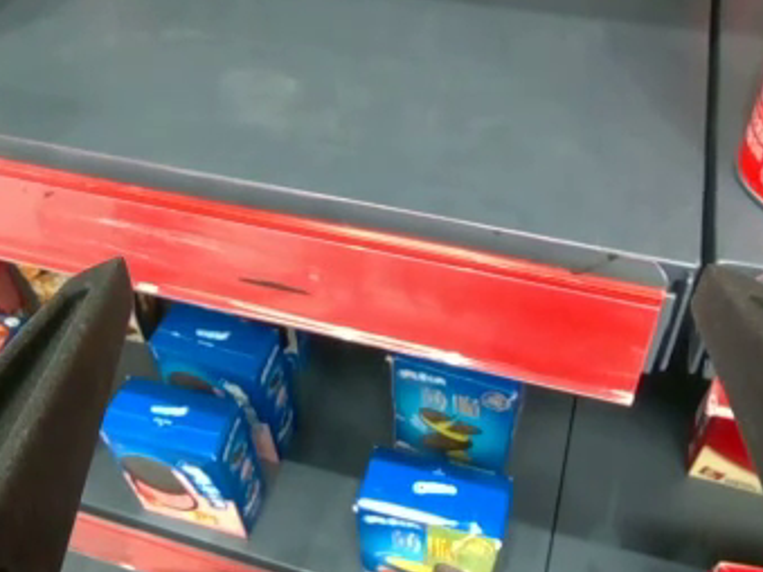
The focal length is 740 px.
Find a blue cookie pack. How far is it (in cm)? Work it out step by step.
Location: (431, 507)
Opposite edges: (357, 508), (501, 544)
Span in pixels = √((501 − 357)² + (544 − 508)²) = 148 px
Real span ≈ 9.9 cm
Distance = focal length × real span ÷ span in pixels = 740 × 9.9 ÷ 148 = 49.5 cm
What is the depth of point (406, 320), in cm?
26.4
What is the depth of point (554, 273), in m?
0.239
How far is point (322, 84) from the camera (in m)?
0.303
